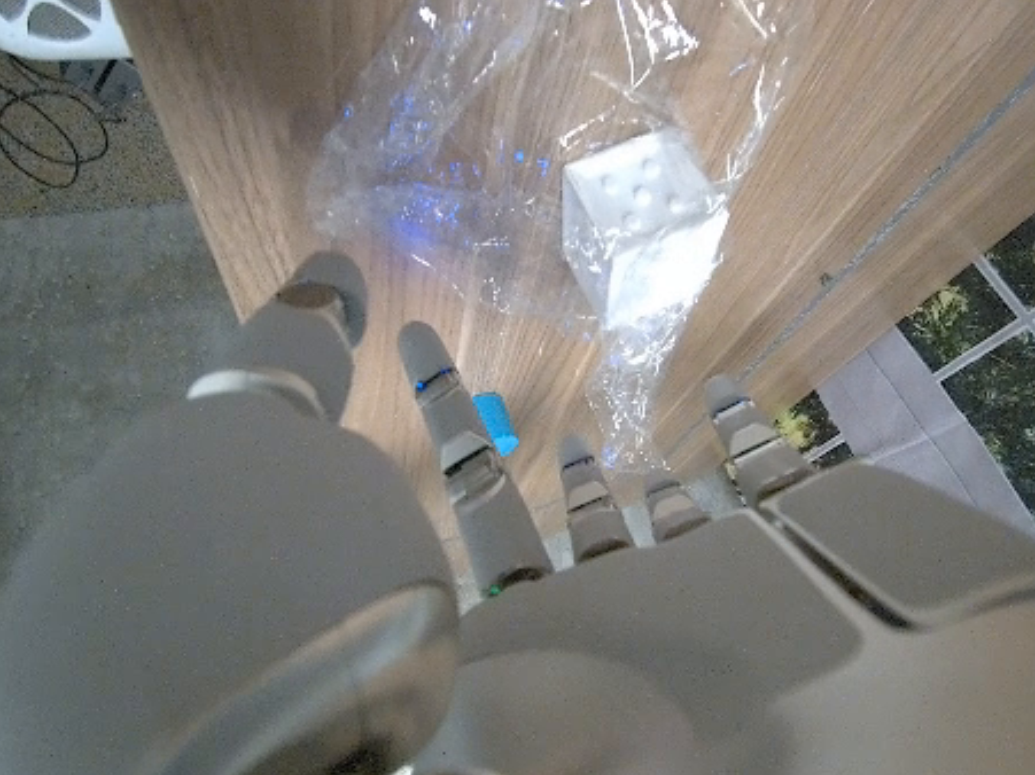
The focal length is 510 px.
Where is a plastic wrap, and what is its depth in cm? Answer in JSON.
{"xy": [512, 85], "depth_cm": 18.5}
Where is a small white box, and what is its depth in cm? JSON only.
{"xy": [646, 216], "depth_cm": 20.9}
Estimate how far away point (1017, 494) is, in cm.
59.1
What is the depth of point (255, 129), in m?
0.16
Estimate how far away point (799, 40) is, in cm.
22.0
